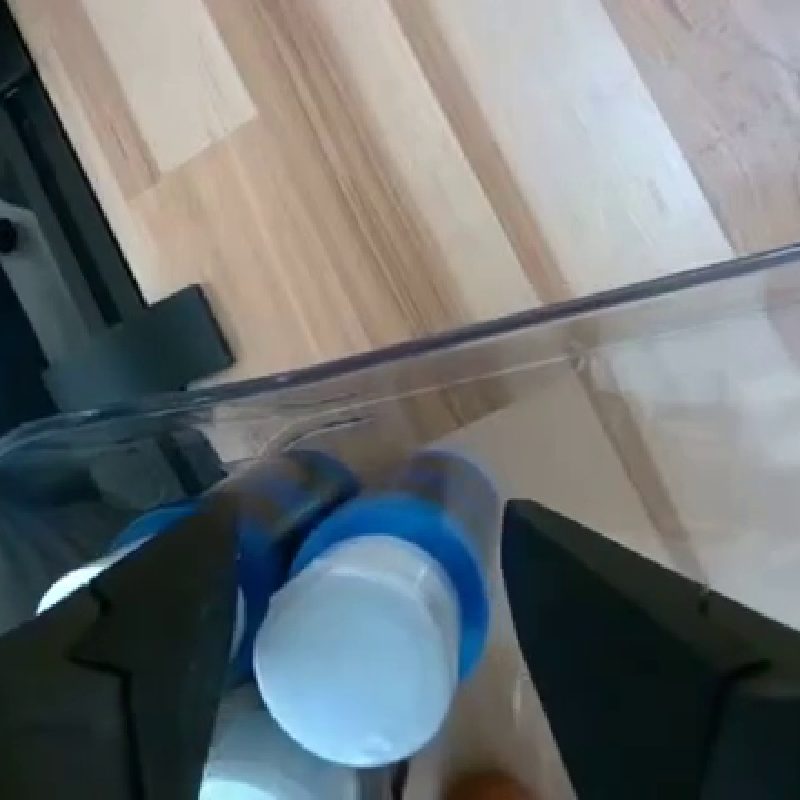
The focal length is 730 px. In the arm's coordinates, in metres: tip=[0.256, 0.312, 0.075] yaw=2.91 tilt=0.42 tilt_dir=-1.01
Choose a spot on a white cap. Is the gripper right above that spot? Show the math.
White cap: at (358, 634)
Going straight down, the gripper lands at: (373, 524)
Gap right in the picture ≈ 0.001 m
Gap up in the picture ≈ -0.010 m
Picture right, in the arm's axes = (cos(yaw), sin(yaw)) = (cos(2.91), sin(2.91)) = (-0.973, 0.230)
Picture up, in the arm's axes = (-sin(yaw), cos(yaw)) = (-0.230, -0.973)
Move = gap right × picture right + gap up × picture up = 0.001 × (-0.973, 0.230) + (-0.010) × (-0.230, -0.973) = (0.001, 0.010) m
Goal = tip + move = (0.256, 0.312) + (0.001, 0.010) = (0.257, 0.322) m
Length of the move = √(0.001² + 0.010²) = 0.010 m
Lined up (within 0.02 m)? 0.010 < 0.02, so yes
